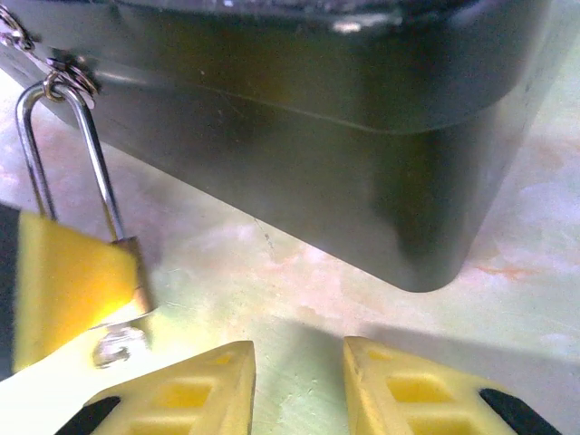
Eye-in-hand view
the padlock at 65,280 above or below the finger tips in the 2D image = above
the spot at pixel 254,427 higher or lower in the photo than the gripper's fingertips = lower
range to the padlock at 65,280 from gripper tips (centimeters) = 6.1
